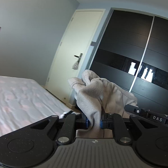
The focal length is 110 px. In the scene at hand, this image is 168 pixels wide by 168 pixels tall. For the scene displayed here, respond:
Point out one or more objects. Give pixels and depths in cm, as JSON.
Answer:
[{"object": "black sliding wardrobe", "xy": [150, 60], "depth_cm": 136.9}, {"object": "light grey garment", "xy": [94, 94], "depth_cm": 13.6}, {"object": "pink-dotted sheet", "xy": [9, 100], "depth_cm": 65.3}]

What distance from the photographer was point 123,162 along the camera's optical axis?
0.04m

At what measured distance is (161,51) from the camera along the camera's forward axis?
49.63 inches

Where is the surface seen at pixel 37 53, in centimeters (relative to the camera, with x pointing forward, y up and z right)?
(202.8, 65.5, -101.3)

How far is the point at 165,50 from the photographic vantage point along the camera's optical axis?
122.6 cm

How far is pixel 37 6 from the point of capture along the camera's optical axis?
4.952 feet

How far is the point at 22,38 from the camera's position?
1.62m

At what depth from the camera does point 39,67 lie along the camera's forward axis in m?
2.23

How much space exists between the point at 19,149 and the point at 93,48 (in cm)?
199.2

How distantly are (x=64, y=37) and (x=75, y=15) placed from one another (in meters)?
0.66

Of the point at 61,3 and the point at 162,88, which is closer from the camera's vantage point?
the point at 162,88

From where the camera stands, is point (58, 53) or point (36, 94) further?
point (58, 53)

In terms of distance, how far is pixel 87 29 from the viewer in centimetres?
200.6

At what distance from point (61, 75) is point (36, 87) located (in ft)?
3.79

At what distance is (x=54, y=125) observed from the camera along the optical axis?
84mm

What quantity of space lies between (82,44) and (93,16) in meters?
0.71

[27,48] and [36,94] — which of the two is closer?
[36,94]

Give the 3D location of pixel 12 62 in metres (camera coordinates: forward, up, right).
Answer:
(1.639, 0.408, -1.391)
